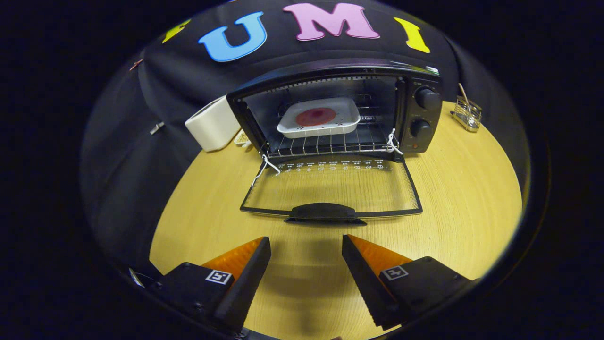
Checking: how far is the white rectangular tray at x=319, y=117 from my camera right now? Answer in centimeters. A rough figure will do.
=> 27
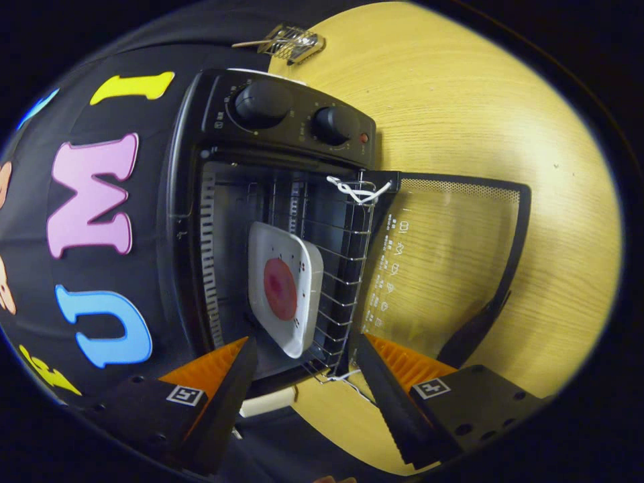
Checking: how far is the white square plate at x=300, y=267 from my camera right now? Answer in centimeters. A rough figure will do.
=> 20
